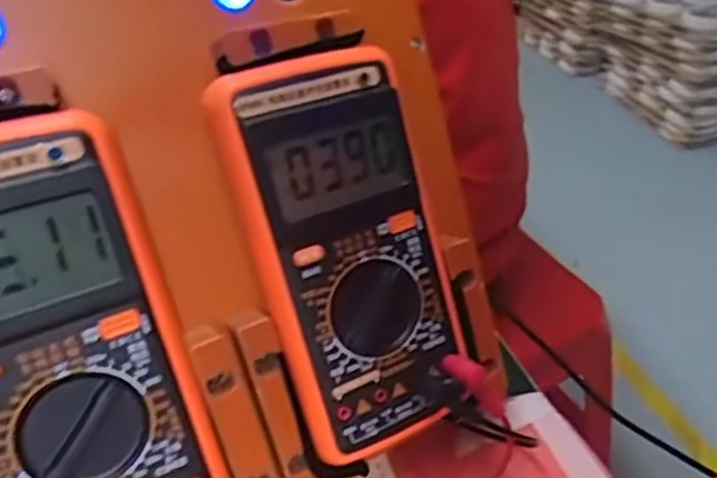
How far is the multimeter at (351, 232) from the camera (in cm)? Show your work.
Endpoints: (289, 60), (410, 437)
Real span ≈ 18.2 cm
Apparent span = √((410 − 289)² + (437 − 60)²) = 396 px
Focal length ≈ 700 px
Depth = focal length × real span / apparent span = 700 × 18.2 / 396 = 32.2 cm
